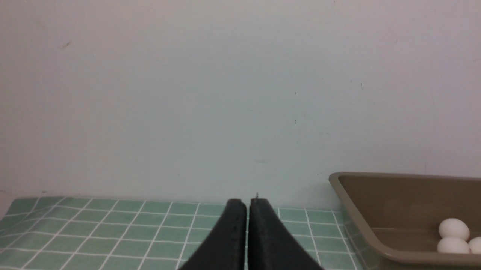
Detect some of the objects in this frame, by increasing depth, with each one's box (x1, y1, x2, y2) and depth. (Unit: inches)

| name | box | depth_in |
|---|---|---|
| white ball | [437, 237, 470, 254] | 18.2 |
| white ball | [439, 218, 469, 241] | 19.4 |
| brown plastic bin | [329, 172, 481, 270] | 21.6 |

